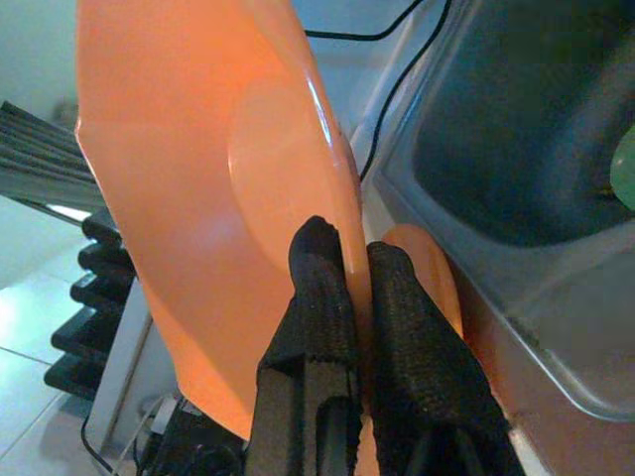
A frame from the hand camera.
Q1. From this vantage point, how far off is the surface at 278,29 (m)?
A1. about 0.077 m

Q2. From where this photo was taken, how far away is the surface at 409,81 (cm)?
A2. about 49.7 cm

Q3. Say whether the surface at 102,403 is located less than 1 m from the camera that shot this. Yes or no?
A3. yes

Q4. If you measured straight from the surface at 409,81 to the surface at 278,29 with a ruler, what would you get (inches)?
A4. about 18.3 in

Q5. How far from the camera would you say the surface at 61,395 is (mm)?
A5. about 800 mm

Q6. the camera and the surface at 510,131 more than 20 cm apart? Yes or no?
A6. yes

